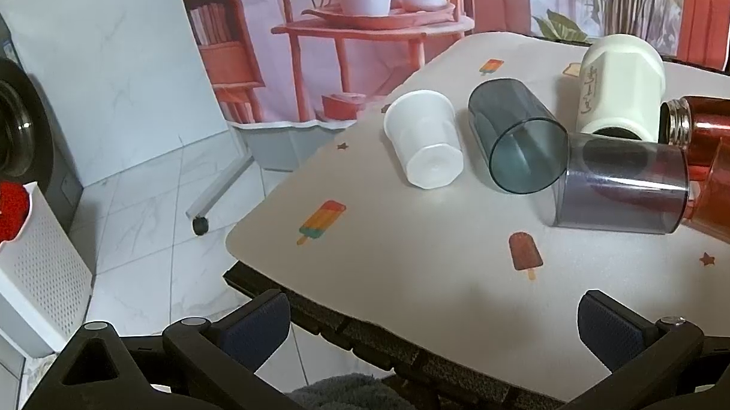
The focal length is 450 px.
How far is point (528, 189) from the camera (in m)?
0.35
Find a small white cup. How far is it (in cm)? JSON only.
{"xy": [424, 147], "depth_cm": 34.2}
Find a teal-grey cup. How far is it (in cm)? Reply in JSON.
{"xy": [519, 147], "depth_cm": 32.9}
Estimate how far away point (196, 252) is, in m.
1.07
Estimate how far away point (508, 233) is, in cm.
32.5
